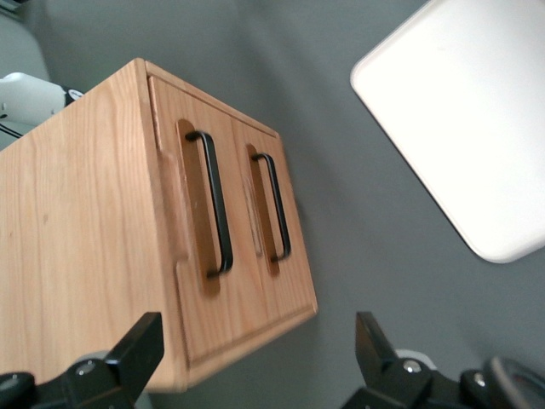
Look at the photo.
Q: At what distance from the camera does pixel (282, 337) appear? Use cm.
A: Close to 59.8 centimeters.
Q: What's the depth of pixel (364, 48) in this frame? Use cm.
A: Around 55.6 centimeters.
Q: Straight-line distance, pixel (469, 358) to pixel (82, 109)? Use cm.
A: It's about 58.7 centimeters.
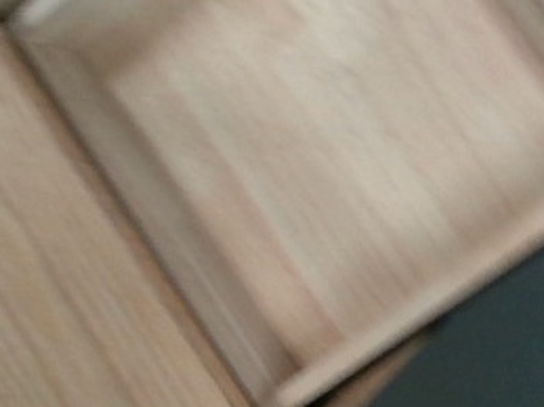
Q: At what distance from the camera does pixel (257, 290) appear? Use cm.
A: Close to 46.7 centimeters.
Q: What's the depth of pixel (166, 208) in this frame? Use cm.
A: Around 46.6 centimeters.
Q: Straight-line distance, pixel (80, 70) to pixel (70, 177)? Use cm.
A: It's about 8.6 centimeters.
